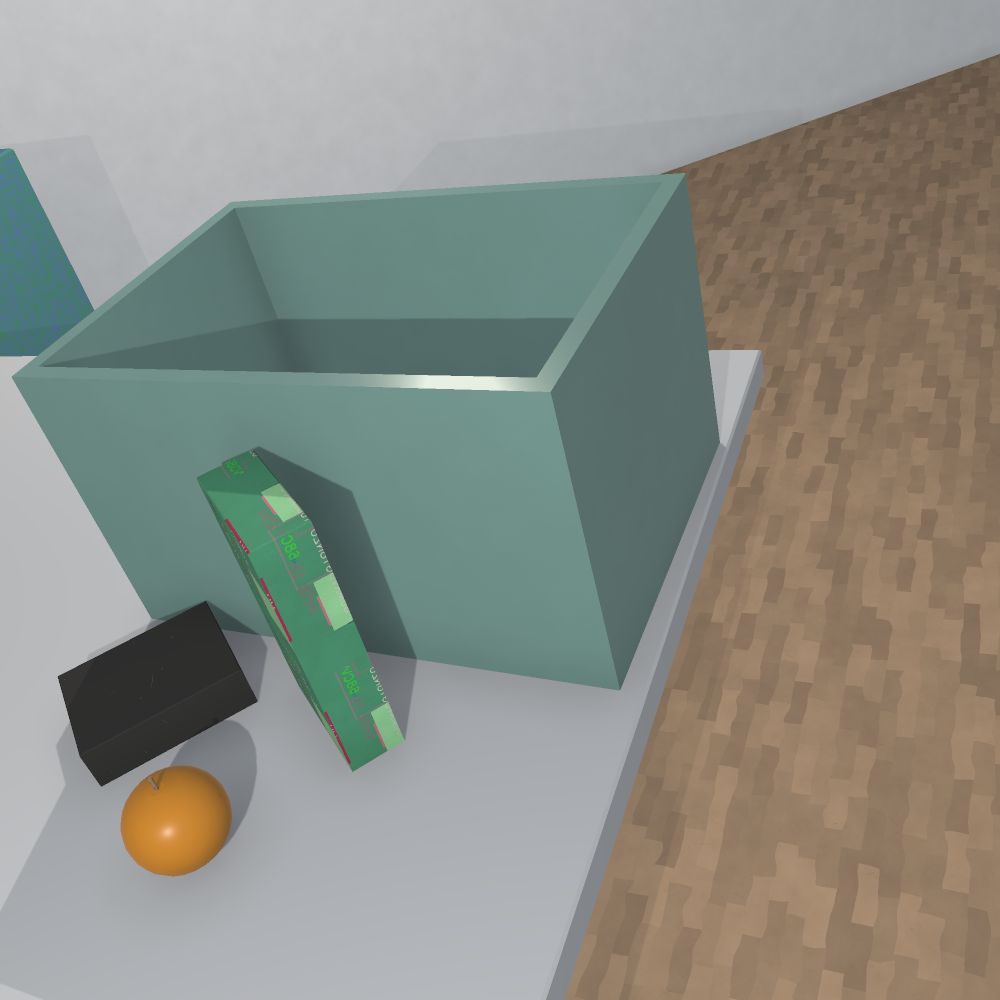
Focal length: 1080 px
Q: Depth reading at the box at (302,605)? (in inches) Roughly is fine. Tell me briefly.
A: The depth is 23 in.
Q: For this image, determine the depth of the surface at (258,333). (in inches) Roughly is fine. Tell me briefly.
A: Around 35 in.
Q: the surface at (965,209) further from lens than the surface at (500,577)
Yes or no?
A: Yes.
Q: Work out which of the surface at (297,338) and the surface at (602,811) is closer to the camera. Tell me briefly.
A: The surface at (602,811).
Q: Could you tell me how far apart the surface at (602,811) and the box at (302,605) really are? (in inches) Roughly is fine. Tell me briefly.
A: I'd say 8 in.
